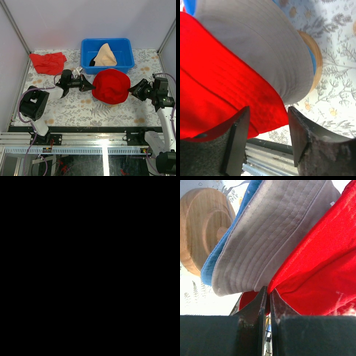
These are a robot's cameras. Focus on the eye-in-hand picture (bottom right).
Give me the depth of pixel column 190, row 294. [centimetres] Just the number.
23.8
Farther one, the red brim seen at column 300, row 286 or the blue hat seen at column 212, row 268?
red brim
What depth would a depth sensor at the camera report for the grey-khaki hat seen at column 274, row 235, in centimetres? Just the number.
13.4
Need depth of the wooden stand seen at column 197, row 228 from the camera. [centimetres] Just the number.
20.6
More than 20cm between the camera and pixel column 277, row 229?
Nope.
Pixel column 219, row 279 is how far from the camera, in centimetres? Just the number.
14.9
